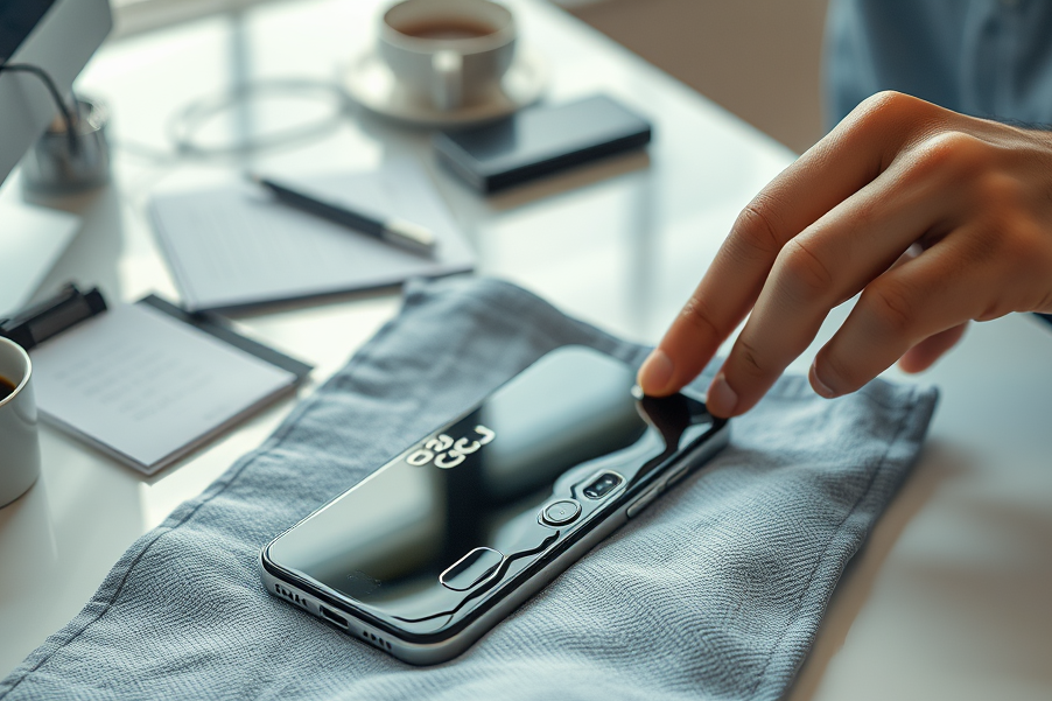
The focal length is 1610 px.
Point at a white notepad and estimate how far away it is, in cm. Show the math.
Position in the image: (301, 242)
Opposite edges: (162, 249), (456, 228)
Span in the image = √((456 − 162)² + (249 − 228)²) = 295 px
Physical span ≈ 17.1 cm
Depth = focal length × physical span / span in the image = 1610 × 17.1 / 295 = 93.3 cm
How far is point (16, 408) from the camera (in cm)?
74.0
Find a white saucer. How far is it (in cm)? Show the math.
Position in the image: (420, 110)
Opposite edges: (346, 93), (542, 91)
Span in the image = √((542 − 346)² + (93 − 91)²) = 196 px
Physical span ≈ 13.2 cm
Depth = focal length × physical span / span in the image = 1610 × 13.2 / 196 = 108.4 cm
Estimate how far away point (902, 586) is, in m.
0.739
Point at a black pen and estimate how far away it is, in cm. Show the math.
Position in the image: (353, 217)
Opposite edges: (246, 175), (434, 246)
Span in the image = √((434 − 246)² + (246 − 175)²) = 201 px
Physical span ≈ 11.8 cm
Depth = focal length × physical span / span in the image = 1610 × 11.8 / 201 = 94.5 cm
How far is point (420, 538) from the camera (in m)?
0.711
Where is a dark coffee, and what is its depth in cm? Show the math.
Position in the image: (447, 30)
Opposite edges: (395, 29), (495, 30)
Span in the image = √((495 − 395)² + (30 − 29)²) = 100 px
Physical span ≈ 6.7 cm
Depth = focal length × physical span / span in the image = 1610 × 6.7 / 100 = 107.9 cm
